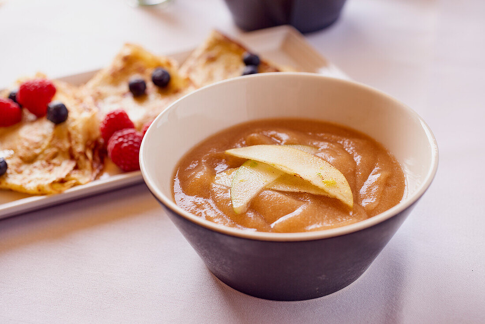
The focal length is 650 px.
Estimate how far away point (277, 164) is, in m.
0.287
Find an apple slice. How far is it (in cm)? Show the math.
Location: (300, 168)
Endpoints: (227, 149), (352, 191)
Span in pixels = √((352 − 227)² + (191 − 149)²) = 132 px
Physical span ≈ 5.8 cm
Depth = focal length × physical span / span in pixels = 650 × 5.8 / 132 = 28.6 cm
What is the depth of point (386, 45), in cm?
50.3
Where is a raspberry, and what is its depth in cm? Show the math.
Location: (125, 149)
Endpoints: (125, 129), (125, 170)
Span in pixels = 170 − 129 = 41 px
Physical span ≈ 2.3 cm
Depth = focal length × physical span / span in pixels = 650 × 2.3 / 41 = 36.5 cm
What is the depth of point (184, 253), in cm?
31.3
